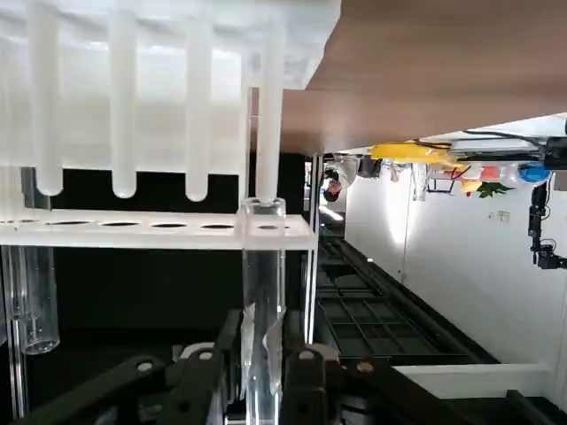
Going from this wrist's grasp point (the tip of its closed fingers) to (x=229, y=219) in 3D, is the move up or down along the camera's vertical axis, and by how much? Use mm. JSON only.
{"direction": "up", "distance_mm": 50}

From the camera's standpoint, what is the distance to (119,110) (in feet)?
0.424

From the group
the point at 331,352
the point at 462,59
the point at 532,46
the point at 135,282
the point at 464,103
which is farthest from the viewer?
the point at 135,282

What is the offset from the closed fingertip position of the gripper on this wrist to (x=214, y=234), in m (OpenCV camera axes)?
(-0.024, -0.043, 0.002)

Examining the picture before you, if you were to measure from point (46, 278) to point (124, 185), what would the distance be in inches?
3.04

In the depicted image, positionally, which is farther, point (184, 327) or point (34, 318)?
point (184, 327)

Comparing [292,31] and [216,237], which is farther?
[216,237]

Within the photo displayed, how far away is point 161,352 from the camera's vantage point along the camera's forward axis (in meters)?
1.427

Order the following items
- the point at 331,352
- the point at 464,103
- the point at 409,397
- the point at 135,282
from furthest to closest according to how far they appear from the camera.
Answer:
the point at 135,282 > the point at 464,103 > the point at 331,352 > the point at 409,397

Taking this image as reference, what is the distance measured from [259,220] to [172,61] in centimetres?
8.5

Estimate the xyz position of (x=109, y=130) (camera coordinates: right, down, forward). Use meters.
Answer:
(-0.085, -0.042, 0.166)

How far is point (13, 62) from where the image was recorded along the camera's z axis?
0.495 ft

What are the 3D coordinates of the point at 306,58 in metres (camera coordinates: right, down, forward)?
(0.009, -0.071, 0.154)

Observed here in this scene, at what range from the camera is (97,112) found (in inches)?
6.41

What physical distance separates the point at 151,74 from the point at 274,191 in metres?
0.083

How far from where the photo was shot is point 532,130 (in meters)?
0.468

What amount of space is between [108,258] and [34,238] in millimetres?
1346

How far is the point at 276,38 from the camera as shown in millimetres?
124

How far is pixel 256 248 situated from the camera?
0.443ft

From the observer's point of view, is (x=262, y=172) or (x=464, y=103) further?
(x=464, y=103)

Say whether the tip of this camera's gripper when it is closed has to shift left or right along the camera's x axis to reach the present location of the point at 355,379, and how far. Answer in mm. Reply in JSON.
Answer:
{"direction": "right", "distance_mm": 29}

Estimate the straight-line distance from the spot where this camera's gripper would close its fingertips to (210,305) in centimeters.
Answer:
133.9

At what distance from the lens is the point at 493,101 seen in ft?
0.886

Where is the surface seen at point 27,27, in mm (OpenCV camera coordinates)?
(-93, -68, 123)

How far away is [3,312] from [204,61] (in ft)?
0.507

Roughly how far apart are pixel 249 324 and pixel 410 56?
0.152 m

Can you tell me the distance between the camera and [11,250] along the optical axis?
6.25 inches
